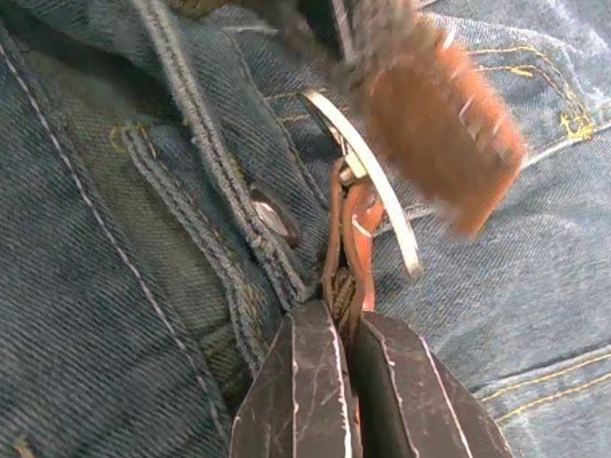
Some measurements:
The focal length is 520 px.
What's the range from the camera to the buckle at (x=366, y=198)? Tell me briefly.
Close to 0.107 m.
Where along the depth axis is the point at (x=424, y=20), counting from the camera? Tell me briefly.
It's about 0.097 m away.
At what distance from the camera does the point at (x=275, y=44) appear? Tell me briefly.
The point at (x=275, y=44) sits about 0.135 m away.
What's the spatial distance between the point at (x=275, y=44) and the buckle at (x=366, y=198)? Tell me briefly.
Close to 0.053 m.
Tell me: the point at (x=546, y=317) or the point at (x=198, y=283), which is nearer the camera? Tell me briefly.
The point at (x=198, y=283) is closer to the camera.
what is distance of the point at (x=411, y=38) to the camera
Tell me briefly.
The camera is 0.098 m from the point at (x=411, y=38).
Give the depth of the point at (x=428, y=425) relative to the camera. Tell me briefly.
The camera is 0.064 m from the point at (x=428, y=425).
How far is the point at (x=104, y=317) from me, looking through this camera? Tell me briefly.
Approximately 0.099 m.
